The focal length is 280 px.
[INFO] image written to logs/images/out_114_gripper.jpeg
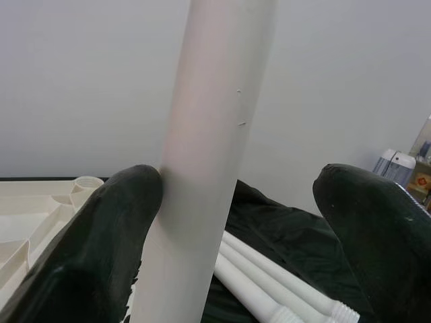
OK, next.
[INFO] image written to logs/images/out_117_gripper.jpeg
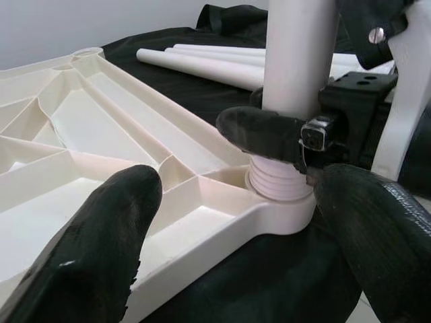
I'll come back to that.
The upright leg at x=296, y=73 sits 0.137 m from the camera.
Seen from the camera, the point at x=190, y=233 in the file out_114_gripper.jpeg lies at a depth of 0.102 m.
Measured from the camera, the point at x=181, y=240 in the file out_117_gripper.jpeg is 0.177 m away.
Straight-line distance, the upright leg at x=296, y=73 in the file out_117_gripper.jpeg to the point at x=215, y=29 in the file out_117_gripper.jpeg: 0.574 m.
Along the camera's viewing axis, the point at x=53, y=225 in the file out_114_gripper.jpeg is 0.410 m out.
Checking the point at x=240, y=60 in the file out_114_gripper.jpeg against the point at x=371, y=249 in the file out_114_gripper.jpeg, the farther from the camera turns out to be the point at x=240, y=60 in the file out_114_gripper.jpeg.
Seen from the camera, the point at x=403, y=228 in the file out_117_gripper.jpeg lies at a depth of 0.062 m.
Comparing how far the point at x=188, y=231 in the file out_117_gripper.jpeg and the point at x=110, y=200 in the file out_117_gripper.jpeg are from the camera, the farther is the point at x=188, y=231 in the file out_117_gripper.jpeg.
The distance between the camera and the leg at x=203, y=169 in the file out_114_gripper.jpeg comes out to 0.098 m.
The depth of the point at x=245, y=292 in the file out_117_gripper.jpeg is 0.163 m.
